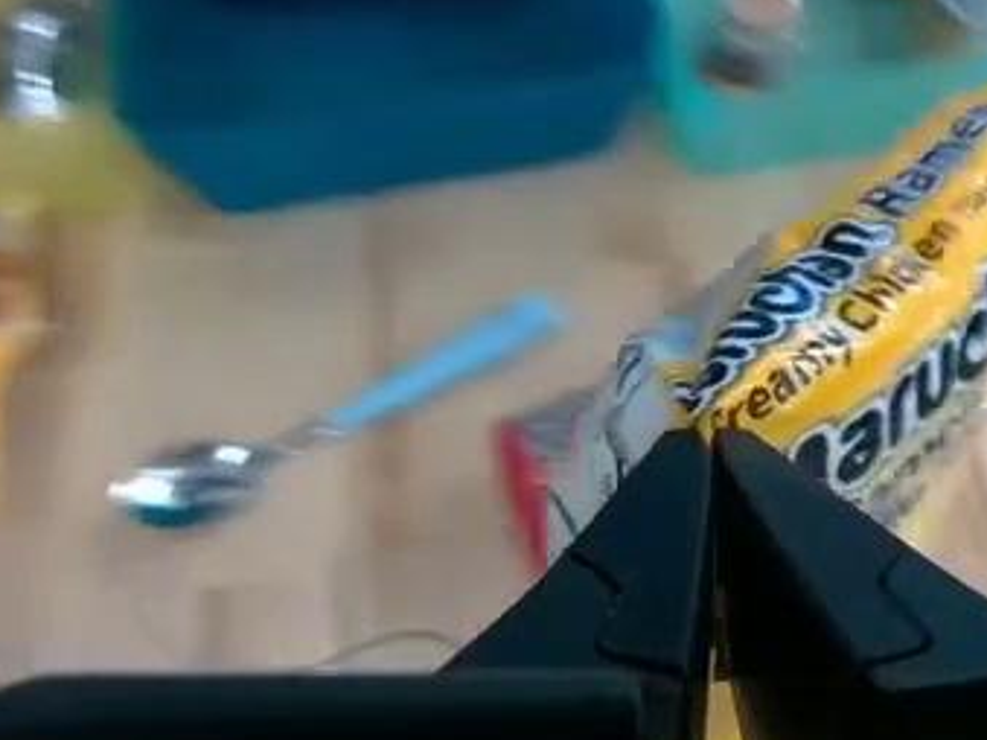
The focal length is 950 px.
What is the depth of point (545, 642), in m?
0.062
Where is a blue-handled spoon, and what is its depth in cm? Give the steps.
Position in the image: (196, 482)
Endpoints: (127, 510), (556, 328)
Span in the image = sqrt((556 - 127)^2 + (510 - 328)^2) = 466 px
True span ≈ 15.3 cm
Depth = focal length * true span / span in the image = 950 * 15.3 / 466 = 31.2 cm
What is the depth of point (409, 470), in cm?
33.0
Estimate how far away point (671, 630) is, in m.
0.063
